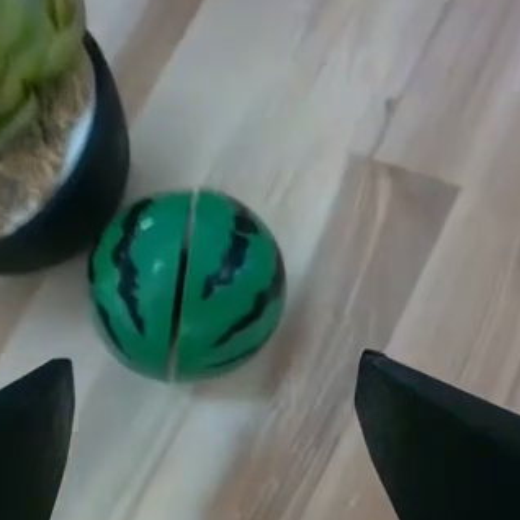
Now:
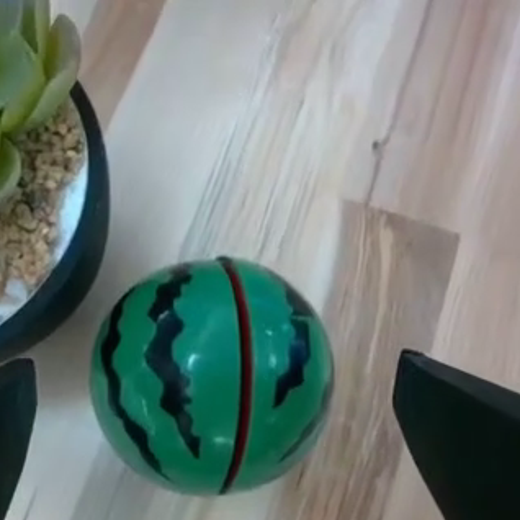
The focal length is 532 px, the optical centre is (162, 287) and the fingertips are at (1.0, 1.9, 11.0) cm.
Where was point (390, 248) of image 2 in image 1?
[388, 197]
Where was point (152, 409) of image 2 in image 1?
[113, 295]
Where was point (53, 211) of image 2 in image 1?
[61, 144]
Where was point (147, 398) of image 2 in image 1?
[110, 287]
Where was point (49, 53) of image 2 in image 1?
[64, 20]
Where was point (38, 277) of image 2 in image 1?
[46, 194]
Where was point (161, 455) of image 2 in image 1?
[119, 333]
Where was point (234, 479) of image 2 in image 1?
[173, 357]
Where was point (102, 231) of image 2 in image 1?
[104, 164]
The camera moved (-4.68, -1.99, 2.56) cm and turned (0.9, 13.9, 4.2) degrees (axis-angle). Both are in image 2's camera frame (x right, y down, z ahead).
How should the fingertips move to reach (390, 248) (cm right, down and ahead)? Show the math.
Same point in image 1: (388, 197)
Lens distortion: small
With the camera's turn undone = (388, 197) rotated by (-0.9, -13.9, -4.2) degrees = (241, 201)
Shift in x = 241 - 390 = -149 px
Pixels from centre = 241 - 162 = 79 px
Depth = (focal length × move right - pixels from centre × move ahead) / shift = (532 × (-4.68) - 79 × 2.56) / (-149) = (-2489.76 - 202.24) / (-149) = -2692 / (-149) = 18.1 cm
Right of the camera = (x - centre x) × depth / focal length = (390 - 162) × 18.1 / 532 = 7.8 cm
Down from the camera = (y - centre y) × depth / focal length = (248 - 287) × 18.1 / 532 = -1.3 cm
From the fingertips = (right, down, depth) - fingertips = (7.8, -1.3, 18.1) - (1.0, 1.9, 11.0) = (6.8, -3.2, 7.1) cm
Between the fingers? no
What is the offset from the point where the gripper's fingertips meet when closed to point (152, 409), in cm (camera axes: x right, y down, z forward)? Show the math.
Same point in image 1: (113, 295)
Lens distortion: small
With the camera's turn undone = (113, 295) rotated by (-0.9, -13.9, -4.2) degrees = (-22, 313)
Shift in x = -22 - 152 = -174 px
Pixels from centre = -22 - 162 = -184 px
Depth = (focal length × move right - pixels from centre × move ahead) / shift = (532 × (-4.68) - (-184) × 2.56) / (-174) = (-2489.76 - (-471.04)) / (-174) = -2018.72 / (-174) = 11.6 cm
Right of the camera = (x - centre x) × depth / focal length = (152 - 162) × 11.6 / 532 = -0.2 cm
Down from the camera = (y - centre y) × depth / focal length = (409 - 287) × 11.6 / 532 = 2.7 cm
From the fingertips = (right, down, depth) - fingertips = (-0.2, 2.7, 11.6) - (1.0, 1.9, 11.0) = (-1.2, 0.8, 0.6) cm
Between the fingers? yes
